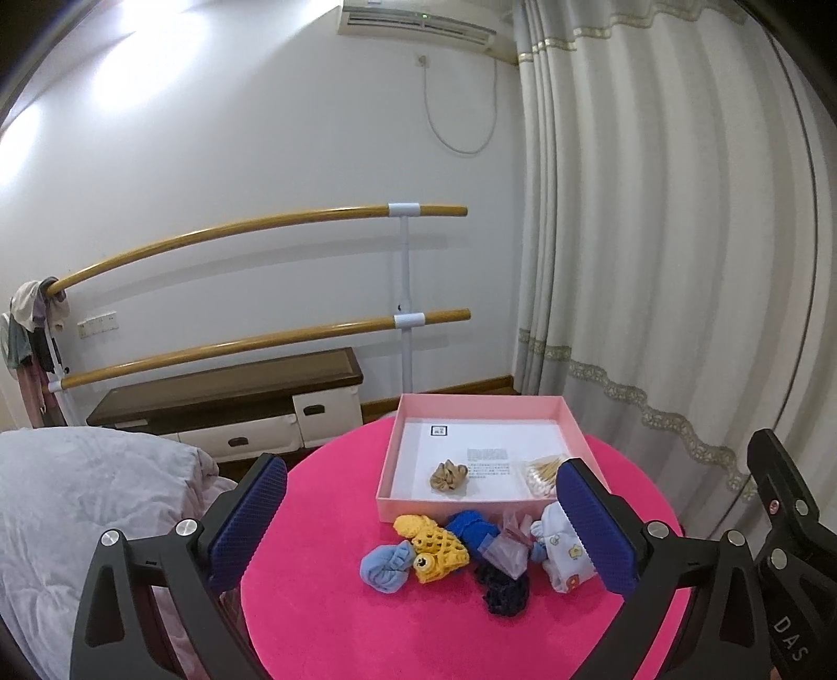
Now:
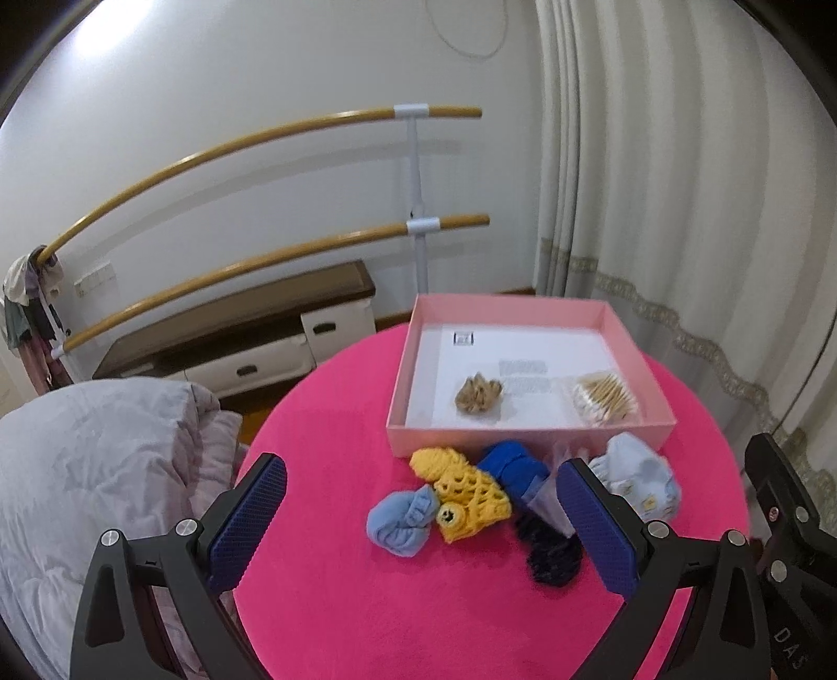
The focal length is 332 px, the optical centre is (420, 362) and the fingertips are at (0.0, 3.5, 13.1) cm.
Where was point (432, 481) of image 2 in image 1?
[410, 538]
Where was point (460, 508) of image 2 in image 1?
[430, 556]
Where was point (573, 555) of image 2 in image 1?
[520, 593]
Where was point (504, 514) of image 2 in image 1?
[464, 561]
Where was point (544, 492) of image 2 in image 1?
[494, 546]
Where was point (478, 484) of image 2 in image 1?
[444, 539]
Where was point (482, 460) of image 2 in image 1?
[448, 524]
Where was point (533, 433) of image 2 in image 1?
[491, 504]
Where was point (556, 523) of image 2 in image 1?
[505, 568]
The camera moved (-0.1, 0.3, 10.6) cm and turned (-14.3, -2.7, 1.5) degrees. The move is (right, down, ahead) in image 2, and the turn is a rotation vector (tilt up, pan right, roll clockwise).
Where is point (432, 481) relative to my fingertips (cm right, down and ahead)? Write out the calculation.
In image 1: (410, 538)
Lens distortion: too large to triangulate
Estimated depth: about 32.4 cm
Right of the camera: about 1.2 cm
Down from the camera: about 12.2 cm
From the fingertips = (right, down, depth) - fingertips = (1.2, 12.2, 32.4) - (0.0, 3.5, 13.1) = (1.2, 8.7, 19.3) cm
Between the fingers? no
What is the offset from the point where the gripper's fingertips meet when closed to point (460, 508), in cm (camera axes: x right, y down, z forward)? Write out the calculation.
In image 1: (430, 556)
Lens distortion: too large to triangulate
Estimated depth: about 27.3 cm
Right of the camera: about 3.5 cm
Down from the camera: about 12.9 cm
From the fingertips = (right, down, depth) - fingertips = (3.5, 12.9, 27.3) - (0.0, 3.5, 13.1) = (3.5, 9.4, 14.2) cm
Between the fingers? no
